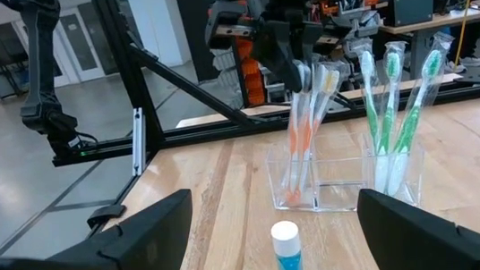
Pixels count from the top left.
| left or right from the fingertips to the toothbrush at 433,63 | Right. |
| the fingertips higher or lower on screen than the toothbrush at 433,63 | Lower. |
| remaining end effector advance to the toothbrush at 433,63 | 23.5 cm. |
